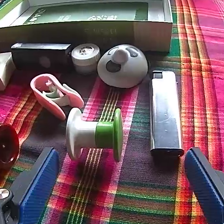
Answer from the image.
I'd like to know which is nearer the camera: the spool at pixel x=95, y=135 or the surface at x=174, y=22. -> The spool at pixel x=95, y=135 is closer to the camera.
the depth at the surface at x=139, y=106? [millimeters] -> Maybe 164 mm.
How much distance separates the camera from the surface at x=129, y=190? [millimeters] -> Approximately 122 mm.
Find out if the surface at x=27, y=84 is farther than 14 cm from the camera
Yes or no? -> Yes
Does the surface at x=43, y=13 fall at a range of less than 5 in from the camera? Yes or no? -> No
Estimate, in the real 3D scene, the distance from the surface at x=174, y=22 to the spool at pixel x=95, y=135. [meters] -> Somewhere around 0.200 m.
